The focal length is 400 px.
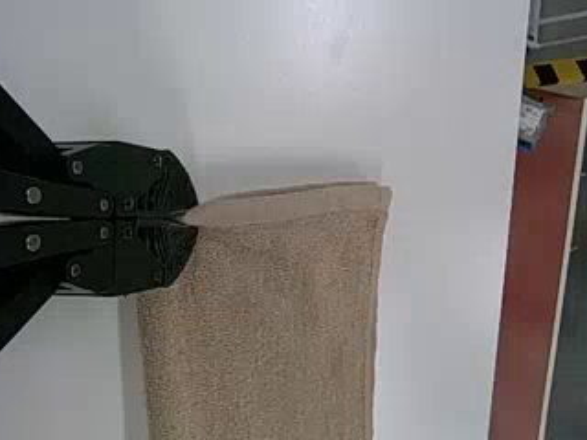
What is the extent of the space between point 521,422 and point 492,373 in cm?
282.9

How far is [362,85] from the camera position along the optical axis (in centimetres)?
26.5

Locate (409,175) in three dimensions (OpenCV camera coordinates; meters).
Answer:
(0.091, -0.035, 0.303)

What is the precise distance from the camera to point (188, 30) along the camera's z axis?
8.03 inches

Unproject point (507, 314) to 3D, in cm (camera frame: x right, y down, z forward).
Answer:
(124.1, 55.0, 219.5)

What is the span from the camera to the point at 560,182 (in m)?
2.340

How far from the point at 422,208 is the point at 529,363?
9.225 ft

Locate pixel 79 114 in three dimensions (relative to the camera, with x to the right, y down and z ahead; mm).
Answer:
(-96, -48, 188)

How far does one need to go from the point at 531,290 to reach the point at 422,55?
2534mm

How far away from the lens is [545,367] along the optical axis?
8.820 ft

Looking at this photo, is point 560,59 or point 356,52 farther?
point 560,59

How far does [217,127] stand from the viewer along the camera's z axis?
0.721ft

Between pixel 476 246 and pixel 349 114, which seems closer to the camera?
pixel 349 114

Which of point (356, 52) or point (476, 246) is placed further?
point (476, 246)

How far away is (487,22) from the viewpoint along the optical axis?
0.322 meters

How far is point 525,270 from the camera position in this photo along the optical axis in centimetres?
225.1

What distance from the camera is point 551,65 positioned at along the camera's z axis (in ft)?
5.600

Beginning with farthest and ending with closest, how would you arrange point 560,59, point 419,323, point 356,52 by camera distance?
point 560,59 > point 419,323 > point 356,52

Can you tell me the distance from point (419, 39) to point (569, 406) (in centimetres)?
402.4

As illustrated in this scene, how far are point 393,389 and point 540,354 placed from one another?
2.889m

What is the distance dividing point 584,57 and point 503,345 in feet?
5.205

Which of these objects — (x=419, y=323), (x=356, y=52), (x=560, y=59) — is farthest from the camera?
(x=560, y=59)

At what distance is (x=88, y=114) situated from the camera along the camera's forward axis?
0.621 ft
